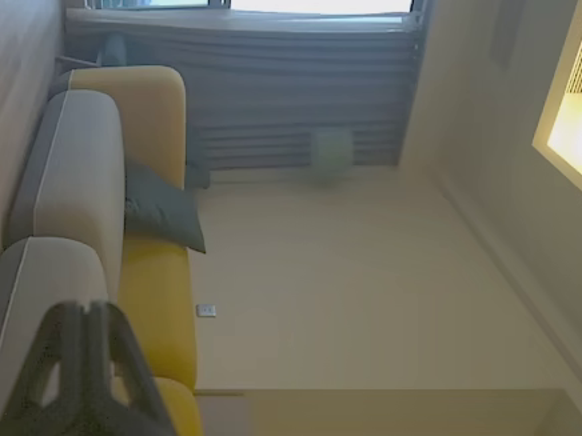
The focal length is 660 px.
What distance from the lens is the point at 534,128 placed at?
431.7cm

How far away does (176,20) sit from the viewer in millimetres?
4030

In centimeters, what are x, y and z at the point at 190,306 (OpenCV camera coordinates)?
(-41.6, 36.4, 269.6)

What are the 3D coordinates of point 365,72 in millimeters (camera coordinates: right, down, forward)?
(441, -948, 4564)

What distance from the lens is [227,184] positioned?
14.480 feet

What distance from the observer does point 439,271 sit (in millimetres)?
4044

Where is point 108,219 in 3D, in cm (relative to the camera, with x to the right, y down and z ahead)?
(-64.3, 0.1, 225.8)

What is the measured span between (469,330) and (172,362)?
5.820 feet

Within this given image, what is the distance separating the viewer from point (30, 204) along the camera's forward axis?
2059 mm

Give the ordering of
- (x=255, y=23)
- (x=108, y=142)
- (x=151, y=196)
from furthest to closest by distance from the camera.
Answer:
(x=255, y=23) > (x=151, y=196) > (x=108, y=142)

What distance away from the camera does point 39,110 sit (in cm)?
280.6

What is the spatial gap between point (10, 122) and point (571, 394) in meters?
2.787

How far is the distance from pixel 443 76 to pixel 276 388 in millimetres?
2767

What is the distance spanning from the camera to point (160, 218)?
9.921 ft

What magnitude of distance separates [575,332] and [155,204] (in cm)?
226.1

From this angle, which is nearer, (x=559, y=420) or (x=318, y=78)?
(x=559, y=420)

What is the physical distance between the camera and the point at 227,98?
14.263 feet

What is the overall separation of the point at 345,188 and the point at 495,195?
912 mm

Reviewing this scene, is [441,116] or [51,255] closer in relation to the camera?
[51,255]

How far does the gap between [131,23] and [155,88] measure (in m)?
0.887

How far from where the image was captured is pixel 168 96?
326.8cm

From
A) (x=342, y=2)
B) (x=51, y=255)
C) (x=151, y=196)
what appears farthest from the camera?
(x=342, y=2)

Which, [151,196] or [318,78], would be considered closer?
[151,196]
